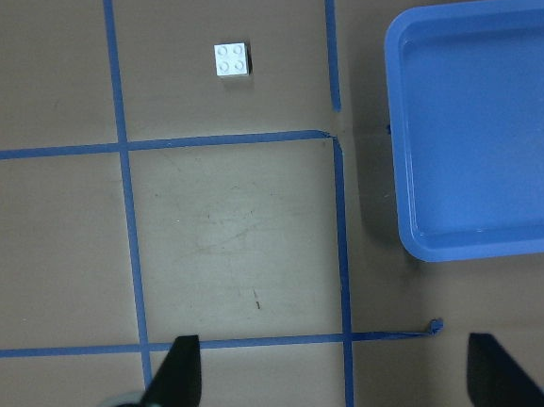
Query: Sideways distance, fingertips to the white block?
(A) right 0.09 m (B) left 0.09 m
Result: B
Query: Suppose you drive the end effector forward by 0.7 m. Would you still come up short of the white block?
(A) No (B) Yes
Result: A
Query: need to line the fingers up with the tray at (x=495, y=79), which way, left or right?
(A) right (B) left
Result: A
Query: Would the gripper still be short of the tray after advancing 0.2 m in the direction it points?
(A) Yes (B) No
Result: A
Query: In the gripper frame, what's the up/down move from the current aim to the tray?
(A) down 0.14 m (B) up 0.14 m
Result: B
